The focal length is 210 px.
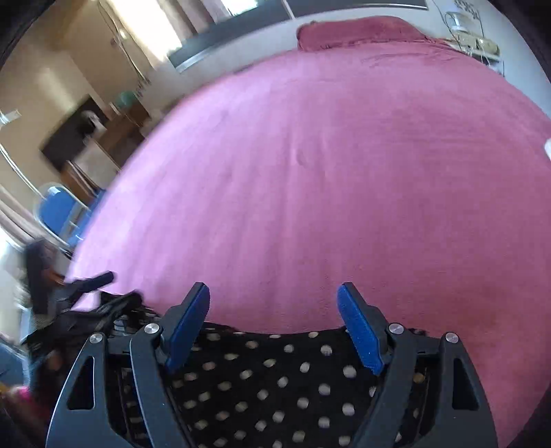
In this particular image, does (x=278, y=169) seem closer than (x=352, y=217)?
No

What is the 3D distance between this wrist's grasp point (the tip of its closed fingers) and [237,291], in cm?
9.8

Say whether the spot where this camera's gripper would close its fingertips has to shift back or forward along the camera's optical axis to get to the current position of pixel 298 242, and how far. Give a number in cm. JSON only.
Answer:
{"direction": "forward", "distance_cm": 9.3}

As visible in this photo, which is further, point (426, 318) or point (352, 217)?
point (352, 217)

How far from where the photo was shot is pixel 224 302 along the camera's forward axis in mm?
211

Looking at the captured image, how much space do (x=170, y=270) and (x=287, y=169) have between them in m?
0.228

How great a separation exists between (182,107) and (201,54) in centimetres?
51.3

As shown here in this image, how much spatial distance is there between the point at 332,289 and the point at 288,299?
4.2cm

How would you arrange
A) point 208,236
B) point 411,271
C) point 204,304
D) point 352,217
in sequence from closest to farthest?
point 204,304
point 411,271
point 352,217
point 208,236

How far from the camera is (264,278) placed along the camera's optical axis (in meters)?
0.212

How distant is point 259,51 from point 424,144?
1346 millimetres

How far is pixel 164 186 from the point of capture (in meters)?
0.461

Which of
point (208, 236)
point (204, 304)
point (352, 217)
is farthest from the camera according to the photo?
point (208, 236)

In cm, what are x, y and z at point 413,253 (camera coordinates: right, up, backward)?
(13.0, -2.3, -16.0)

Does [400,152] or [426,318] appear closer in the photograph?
[426,318]

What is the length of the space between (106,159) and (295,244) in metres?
1.919

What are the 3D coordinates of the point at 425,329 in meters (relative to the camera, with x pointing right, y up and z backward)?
(0.123, -0.081, -0.120)

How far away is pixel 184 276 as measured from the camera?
0.264m

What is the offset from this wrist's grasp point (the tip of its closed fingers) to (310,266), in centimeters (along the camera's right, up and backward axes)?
(3.7, -0.1, -7.1)

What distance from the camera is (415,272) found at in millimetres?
151

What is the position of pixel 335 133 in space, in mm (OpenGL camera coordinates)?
(102, 149, -296)

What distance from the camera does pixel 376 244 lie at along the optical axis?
7.22 inches

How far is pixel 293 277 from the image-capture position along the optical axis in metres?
0.200

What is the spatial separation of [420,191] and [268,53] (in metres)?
1.376

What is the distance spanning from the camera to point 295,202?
0.256 m

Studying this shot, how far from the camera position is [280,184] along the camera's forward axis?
0.285 meters

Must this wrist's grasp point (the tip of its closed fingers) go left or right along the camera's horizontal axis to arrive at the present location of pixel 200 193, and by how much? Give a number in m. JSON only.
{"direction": "left", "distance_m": 0.129}
